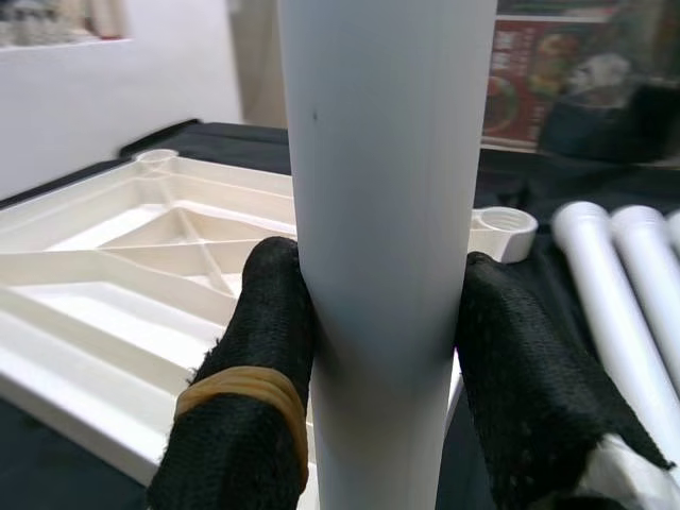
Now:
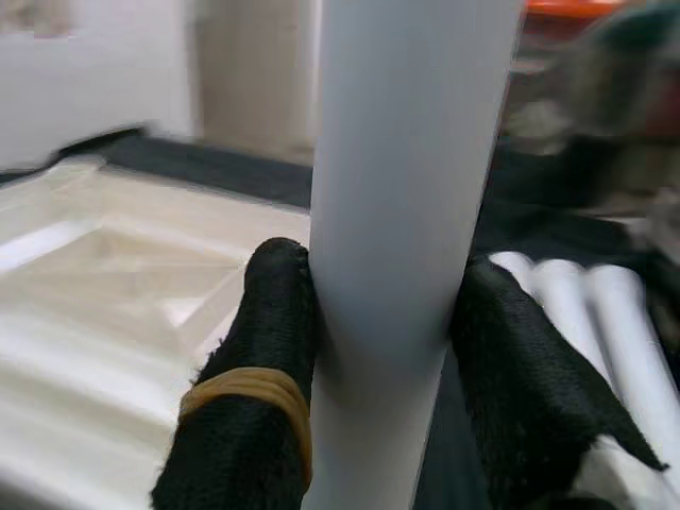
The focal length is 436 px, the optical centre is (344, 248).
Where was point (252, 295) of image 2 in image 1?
on the gripper
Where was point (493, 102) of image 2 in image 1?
moved
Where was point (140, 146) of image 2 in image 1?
[202, 134]
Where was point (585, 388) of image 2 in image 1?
on the gripper
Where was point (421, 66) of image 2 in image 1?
out of view
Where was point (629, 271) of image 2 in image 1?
out of view
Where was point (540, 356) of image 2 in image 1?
on the gripper
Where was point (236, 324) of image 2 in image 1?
on the gripper
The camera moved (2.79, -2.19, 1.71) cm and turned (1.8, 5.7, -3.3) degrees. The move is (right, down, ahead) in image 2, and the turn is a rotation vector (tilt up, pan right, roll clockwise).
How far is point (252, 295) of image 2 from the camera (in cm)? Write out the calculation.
In image 1: it moves with the camera, so can't triangulate
Estimated depth ≈ 7.5 cm
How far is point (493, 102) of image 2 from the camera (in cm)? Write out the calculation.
In image 1: it moved, so can't triangulate
Estimated depth ≈ 6.8 cm
